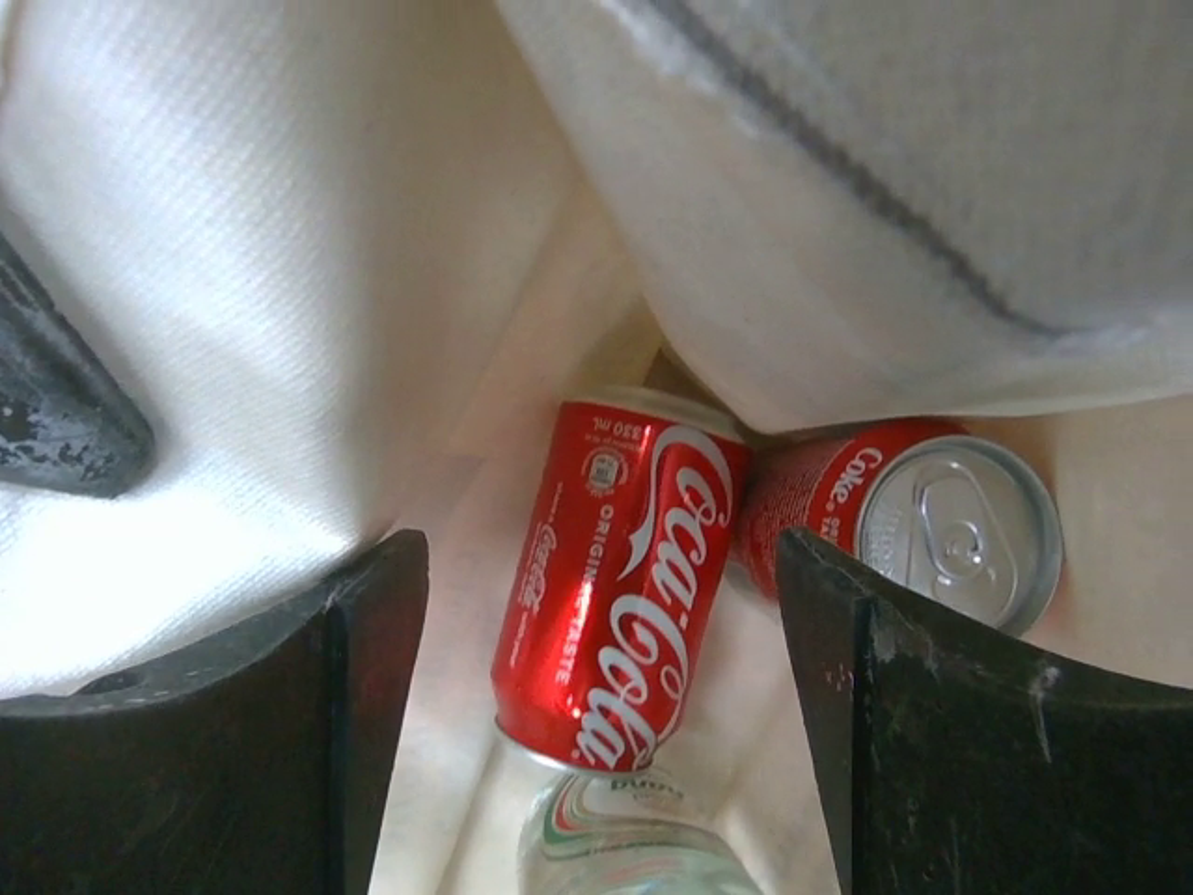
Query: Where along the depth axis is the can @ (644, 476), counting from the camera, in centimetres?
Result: 21.2
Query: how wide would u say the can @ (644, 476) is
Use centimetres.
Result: 6.0
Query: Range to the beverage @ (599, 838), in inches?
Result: 7.6
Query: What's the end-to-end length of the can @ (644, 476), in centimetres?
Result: 11.1
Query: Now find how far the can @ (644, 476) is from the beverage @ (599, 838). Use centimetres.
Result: 9.8
